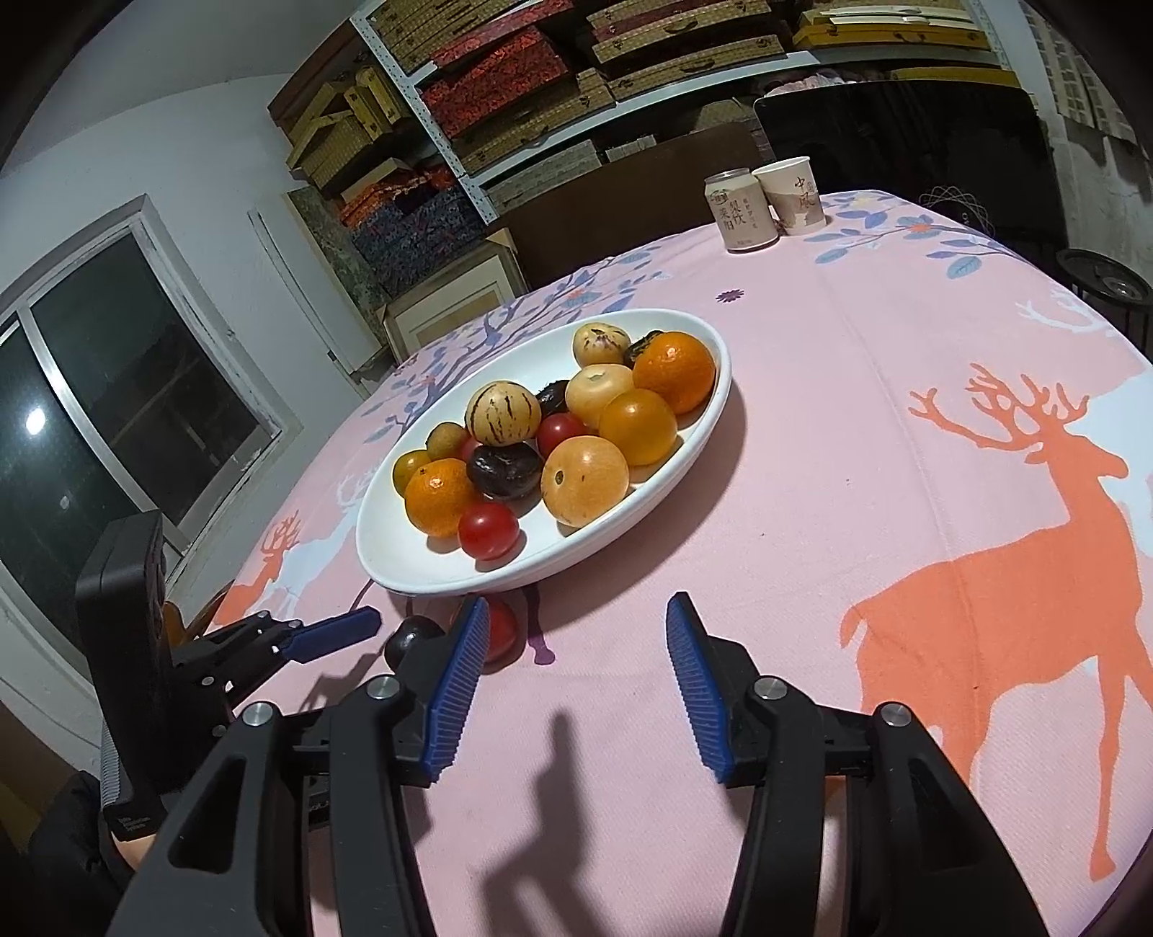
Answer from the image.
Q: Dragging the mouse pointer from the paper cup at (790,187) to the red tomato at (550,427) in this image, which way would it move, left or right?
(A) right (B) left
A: B
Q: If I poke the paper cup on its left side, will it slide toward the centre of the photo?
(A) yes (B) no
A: B
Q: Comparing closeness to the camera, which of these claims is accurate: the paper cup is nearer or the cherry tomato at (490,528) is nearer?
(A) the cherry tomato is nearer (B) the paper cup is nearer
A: A
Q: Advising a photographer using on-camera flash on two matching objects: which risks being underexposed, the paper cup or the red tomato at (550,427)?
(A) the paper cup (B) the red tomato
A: A
